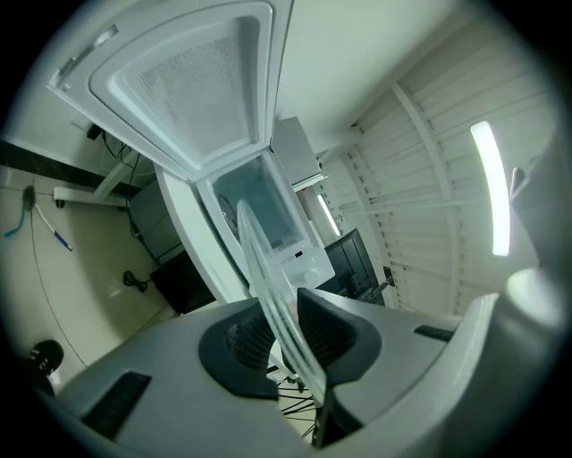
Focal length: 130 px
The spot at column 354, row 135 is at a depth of 70 inches.
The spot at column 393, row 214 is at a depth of 82 inches.
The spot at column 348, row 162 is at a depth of 94 inches.
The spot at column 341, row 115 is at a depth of 53 inches.
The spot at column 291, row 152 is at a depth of 37 inches.
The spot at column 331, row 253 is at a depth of 49 inches.
